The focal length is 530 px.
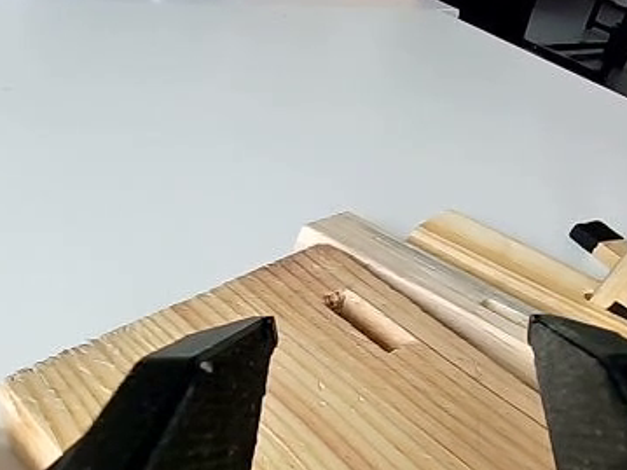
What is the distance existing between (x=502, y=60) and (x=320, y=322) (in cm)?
55.8

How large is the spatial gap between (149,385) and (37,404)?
11.9 centimetres

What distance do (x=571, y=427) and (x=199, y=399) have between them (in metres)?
0.055

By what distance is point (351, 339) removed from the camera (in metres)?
0.204

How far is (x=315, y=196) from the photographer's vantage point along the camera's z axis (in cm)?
34.6

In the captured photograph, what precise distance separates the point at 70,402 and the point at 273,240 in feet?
0.498

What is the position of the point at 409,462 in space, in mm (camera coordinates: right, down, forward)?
(31, 74, 162)

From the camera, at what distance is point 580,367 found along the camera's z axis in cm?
7.1

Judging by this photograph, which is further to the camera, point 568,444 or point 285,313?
point 285,313

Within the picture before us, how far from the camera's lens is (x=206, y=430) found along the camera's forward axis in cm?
7.0

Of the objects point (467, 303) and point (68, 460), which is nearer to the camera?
point (68, 460)

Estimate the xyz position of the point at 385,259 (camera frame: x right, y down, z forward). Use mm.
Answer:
(34, 12, 248)

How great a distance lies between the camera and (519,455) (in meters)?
0.168

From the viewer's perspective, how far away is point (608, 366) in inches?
2.54

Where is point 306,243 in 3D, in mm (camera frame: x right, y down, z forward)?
(-3, 5, 266)

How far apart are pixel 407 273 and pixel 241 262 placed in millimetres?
91

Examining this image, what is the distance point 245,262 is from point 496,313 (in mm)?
131

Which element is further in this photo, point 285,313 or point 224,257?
point 224,257

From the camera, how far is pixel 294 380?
0.185 meters

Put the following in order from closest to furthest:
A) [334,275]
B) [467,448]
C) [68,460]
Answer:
[68,460]
[467,448]
[334,275]

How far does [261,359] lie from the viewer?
0.096m

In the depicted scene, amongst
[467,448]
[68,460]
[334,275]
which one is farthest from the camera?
[334,275]

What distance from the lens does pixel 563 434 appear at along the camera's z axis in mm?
77
